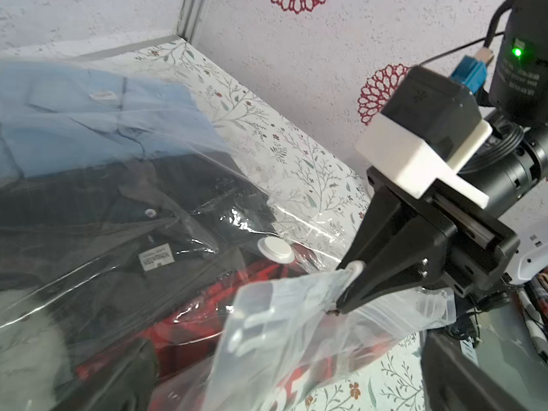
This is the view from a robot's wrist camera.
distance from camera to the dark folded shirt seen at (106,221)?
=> Roughly 33.1 cm.
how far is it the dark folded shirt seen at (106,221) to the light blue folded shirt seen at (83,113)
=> 16.6 cm or so.
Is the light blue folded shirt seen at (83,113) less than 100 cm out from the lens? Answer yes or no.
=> Yes.
